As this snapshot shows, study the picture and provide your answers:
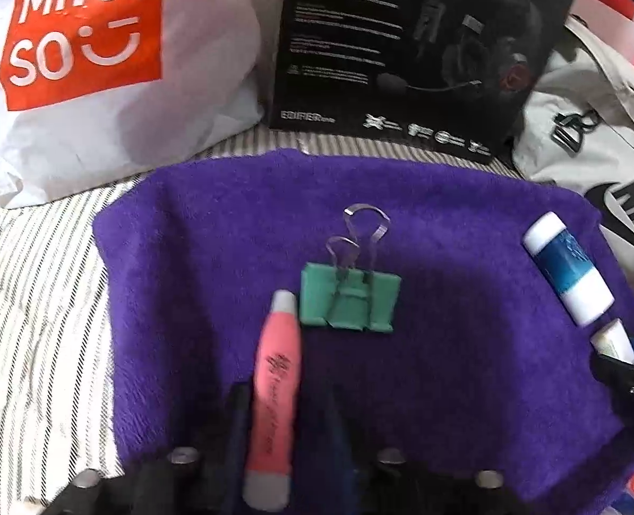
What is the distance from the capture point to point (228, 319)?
13.6 cm

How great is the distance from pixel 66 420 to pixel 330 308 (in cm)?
13.2

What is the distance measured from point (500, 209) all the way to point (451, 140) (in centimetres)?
8.8

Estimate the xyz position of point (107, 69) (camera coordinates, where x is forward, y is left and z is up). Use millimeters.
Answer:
(107, 89, 90)

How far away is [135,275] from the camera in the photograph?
11.1cm

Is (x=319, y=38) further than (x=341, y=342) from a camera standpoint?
Yes

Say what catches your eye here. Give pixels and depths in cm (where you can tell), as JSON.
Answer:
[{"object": "purple towel", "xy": [197, 272], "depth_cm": 13.9}, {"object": "pink pen", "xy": [277, 400], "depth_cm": 10.9}, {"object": "white Miniso bag", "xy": [80, 49]}, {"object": "green binder clip", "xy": [349, 300], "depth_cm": 13.9}]

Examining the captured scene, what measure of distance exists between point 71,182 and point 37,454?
0.160 m

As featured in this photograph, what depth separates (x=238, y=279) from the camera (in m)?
0.147

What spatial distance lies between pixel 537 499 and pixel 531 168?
0.940ft

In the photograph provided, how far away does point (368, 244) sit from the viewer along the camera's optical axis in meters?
0.176

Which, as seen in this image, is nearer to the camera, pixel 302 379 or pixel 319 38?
pixel 302 379

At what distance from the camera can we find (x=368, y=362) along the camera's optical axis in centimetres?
13.6

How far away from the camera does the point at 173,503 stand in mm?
50

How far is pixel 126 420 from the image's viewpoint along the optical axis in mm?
78

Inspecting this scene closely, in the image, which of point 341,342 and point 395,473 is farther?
point 341,342

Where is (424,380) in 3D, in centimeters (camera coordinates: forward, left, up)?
(13.5, -5.0, -5.4)

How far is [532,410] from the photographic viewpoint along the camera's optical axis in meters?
0.133
